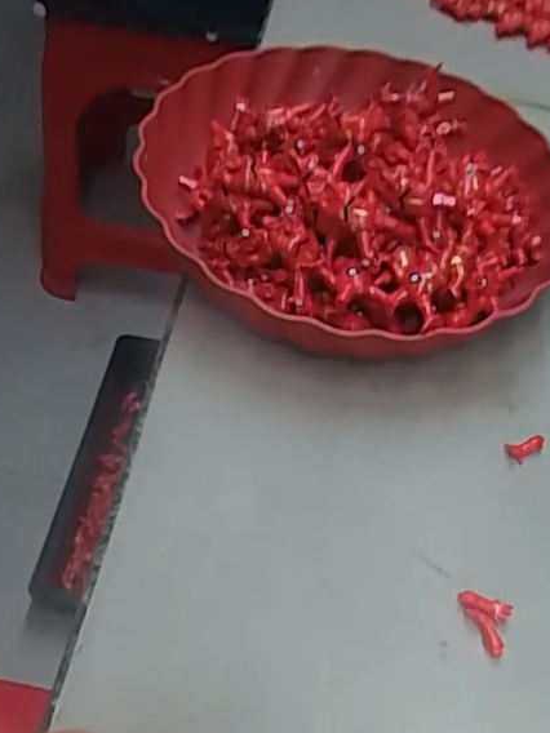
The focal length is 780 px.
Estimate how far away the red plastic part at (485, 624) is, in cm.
33.9
